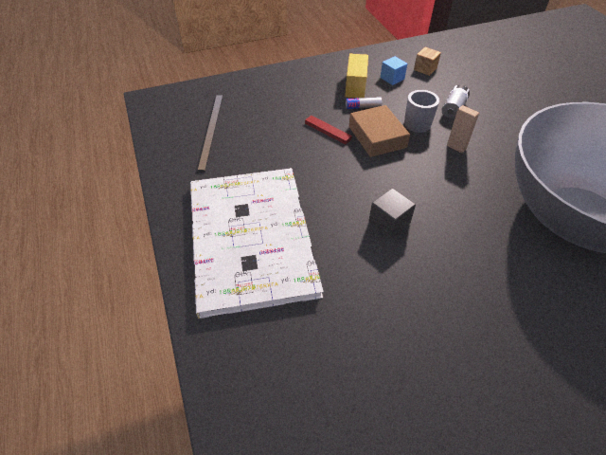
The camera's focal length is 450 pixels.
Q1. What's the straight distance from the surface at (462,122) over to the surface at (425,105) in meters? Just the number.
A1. 0.077

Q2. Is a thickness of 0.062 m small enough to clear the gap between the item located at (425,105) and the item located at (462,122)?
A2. No

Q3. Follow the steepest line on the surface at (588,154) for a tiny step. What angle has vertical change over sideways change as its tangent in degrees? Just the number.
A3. 51

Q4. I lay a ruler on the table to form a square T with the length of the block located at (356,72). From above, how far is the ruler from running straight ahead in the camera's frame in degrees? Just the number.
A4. 83

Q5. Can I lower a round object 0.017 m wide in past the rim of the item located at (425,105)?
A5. Yes

